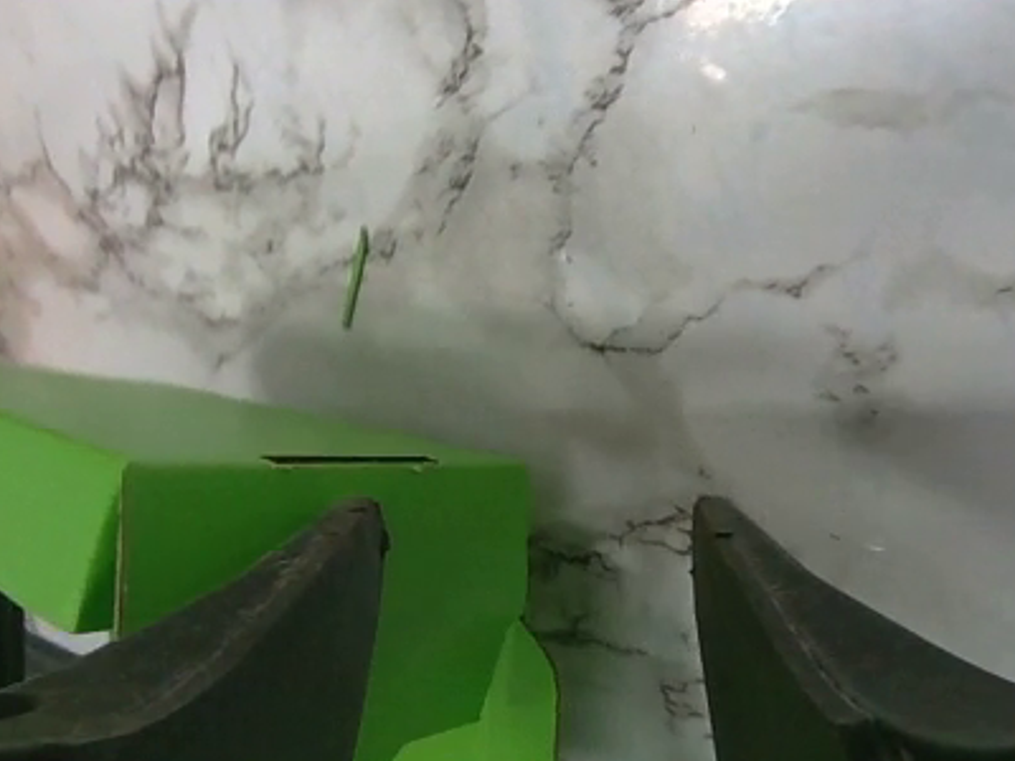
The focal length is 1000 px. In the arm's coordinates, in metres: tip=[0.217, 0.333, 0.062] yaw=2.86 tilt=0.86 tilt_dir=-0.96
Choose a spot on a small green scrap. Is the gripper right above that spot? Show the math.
Small green scrap: at (359, 260)
Going straight down, the gripper lands at: (706, 431)
Offset right in the picture ≈ -0.094 m
Offset up in the picture ≈ 0.018 m
Picture right, in the arm's axes = (cos(yaw), sin(yaw)) = (cos(2.86), sin(2.86)) = (-0.961, 0.278)
Picture up, in the arm's axes = (-sin(yaw), cos(yaw)) = (-0.278, -0.961)
Move = offset right × picture right + offset up × picture up = -0.094 × (-0.961, 0.278) + 0.018 × (-0.278, -0.961) = (0.085, -0.043) m
New position = tip + move = (0.217, 0.333) + (0.085, -0.043) = (0.302, 0.290) m
Distance to move = √(0.085² + (-0.043)²) = 0.095 m
Lined up (within 0.02 m)? 0.095 ≥ 0.02, so no
